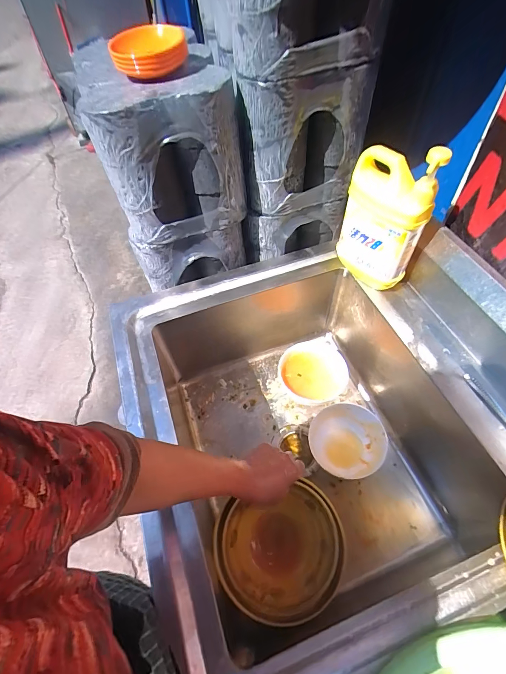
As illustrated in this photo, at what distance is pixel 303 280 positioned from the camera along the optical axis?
0.69 metres

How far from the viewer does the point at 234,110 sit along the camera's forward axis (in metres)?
0.50

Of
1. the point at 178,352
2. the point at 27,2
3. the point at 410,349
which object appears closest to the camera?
the point at 410,349

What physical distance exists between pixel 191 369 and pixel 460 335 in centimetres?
56.2

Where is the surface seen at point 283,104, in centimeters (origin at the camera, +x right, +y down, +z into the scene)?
(4.5, -33.6, 48.5)

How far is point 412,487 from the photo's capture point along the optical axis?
26.08 inches

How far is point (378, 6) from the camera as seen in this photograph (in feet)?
1.39

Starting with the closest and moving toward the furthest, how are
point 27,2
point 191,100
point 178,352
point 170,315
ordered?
1. point 191,100
2. point 170,315
3. point 178,352
4. point 27,2

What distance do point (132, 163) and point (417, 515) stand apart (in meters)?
0.78

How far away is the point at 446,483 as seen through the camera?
2.100 ft

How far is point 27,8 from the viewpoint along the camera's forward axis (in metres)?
1.86

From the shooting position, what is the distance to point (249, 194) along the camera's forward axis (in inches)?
23.75

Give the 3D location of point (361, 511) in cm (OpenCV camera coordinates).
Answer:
(20.8, 33.5, 64.4)

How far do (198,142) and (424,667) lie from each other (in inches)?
27.29

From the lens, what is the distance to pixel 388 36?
45.4cm

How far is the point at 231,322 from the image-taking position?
737 millimetres

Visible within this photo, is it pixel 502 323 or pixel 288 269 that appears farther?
pixel 288 269

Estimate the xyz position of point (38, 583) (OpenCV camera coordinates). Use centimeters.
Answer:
(-11.0, 12.6, 17.2)

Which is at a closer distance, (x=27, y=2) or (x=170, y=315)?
(x=170, y=315)

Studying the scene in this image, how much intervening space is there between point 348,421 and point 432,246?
14.67 inches

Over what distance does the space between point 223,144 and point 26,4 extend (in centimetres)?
227.7

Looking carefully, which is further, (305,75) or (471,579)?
(305,75)

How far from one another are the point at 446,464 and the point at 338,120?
0.65m
